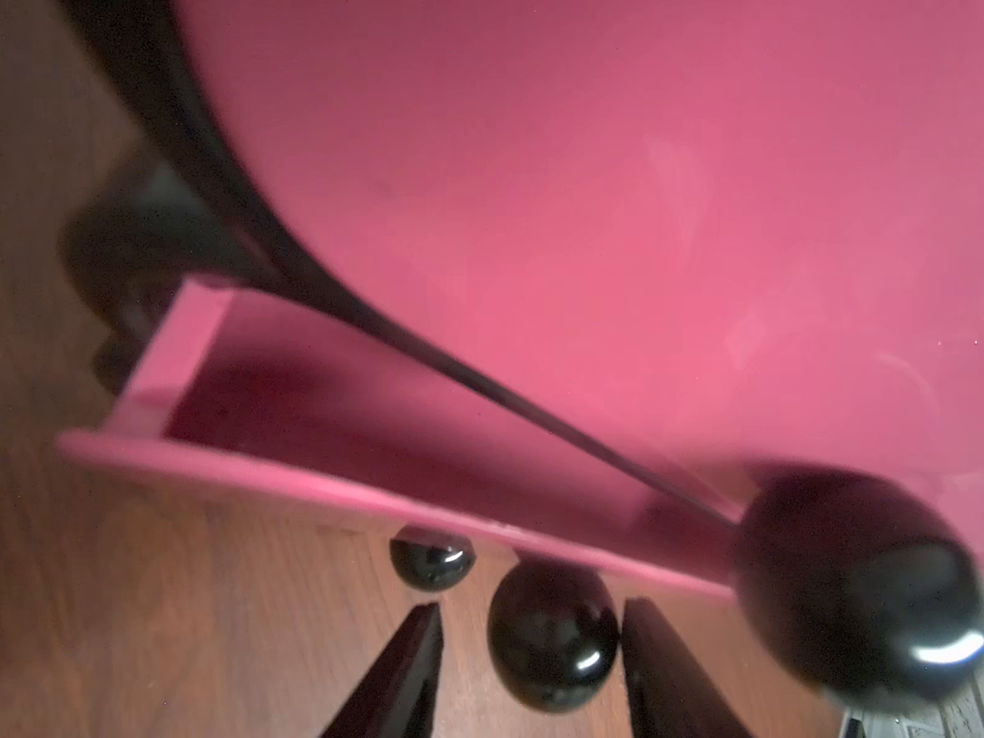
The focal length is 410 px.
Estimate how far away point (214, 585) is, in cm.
12.6
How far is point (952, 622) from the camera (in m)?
0.051
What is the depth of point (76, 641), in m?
0.106
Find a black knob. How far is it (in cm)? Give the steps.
Position in the image: (551, 616)
Edge pixels: (488, 623), (615, 651)
Apparent size = √((615 − 488)² + (651 − 623)²) = 130 px
True size ≈ 2.7 cm
Depth = focal length × true size / apparent size = 410 × 2.7 / 130 = 8.5 cm
